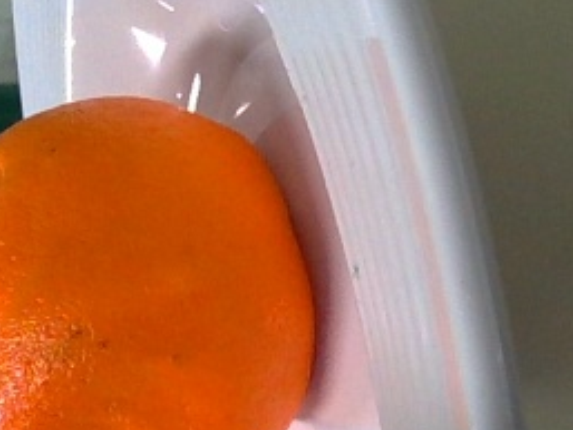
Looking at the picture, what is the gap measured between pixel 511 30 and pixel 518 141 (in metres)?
0.02

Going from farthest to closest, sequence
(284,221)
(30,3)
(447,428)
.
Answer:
(30,3) → (284,221) → (447,428)

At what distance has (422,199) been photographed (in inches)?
2.38

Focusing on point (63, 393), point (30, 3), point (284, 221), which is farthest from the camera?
point (30, 3)

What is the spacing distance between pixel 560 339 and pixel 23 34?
158 mm

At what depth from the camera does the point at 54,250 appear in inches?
5.31

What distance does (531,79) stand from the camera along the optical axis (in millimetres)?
146

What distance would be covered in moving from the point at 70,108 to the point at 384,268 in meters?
0.09

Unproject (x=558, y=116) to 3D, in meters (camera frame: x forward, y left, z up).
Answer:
(0.141, -0.043, 0.015)

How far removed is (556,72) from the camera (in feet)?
0.46

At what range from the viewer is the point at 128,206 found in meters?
0.14

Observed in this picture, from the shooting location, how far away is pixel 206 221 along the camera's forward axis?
0.465ft

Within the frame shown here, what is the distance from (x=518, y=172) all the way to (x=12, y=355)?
0.09 meters

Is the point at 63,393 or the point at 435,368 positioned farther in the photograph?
the point at 63,393

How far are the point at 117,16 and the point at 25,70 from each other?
60 millimetres

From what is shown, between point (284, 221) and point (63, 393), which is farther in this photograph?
point (284, 221)

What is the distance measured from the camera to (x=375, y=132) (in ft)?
0.22

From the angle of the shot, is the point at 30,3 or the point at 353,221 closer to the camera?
the point at 353,221

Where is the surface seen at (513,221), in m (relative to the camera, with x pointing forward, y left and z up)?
(0.154, -0.040, -0.001)

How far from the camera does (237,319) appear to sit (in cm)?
14.0

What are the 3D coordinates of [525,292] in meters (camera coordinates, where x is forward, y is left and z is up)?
(0.154, -0.042, -0.014)

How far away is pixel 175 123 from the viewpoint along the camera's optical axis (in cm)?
15.0
